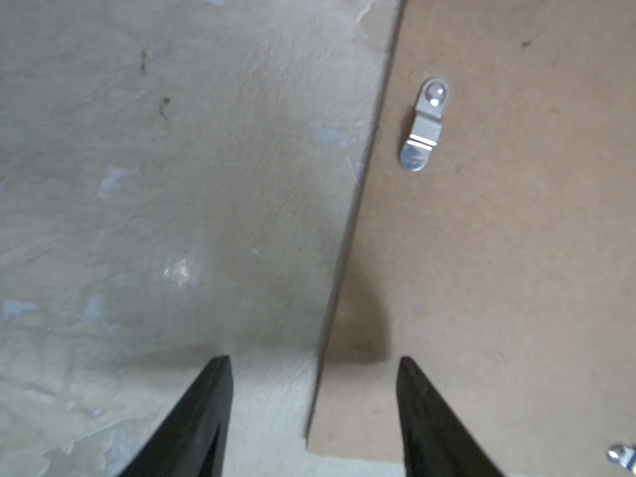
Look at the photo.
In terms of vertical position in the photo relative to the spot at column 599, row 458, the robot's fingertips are further up.
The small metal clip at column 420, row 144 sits 71 mm from the gripper's fingertips.
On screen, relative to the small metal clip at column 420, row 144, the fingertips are lower.
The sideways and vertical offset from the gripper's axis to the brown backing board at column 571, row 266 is 84 mm right and 21 mm up.
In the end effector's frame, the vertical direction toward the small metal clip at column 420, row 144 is up.
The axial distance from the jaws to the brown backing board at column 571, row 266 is 20 mm.
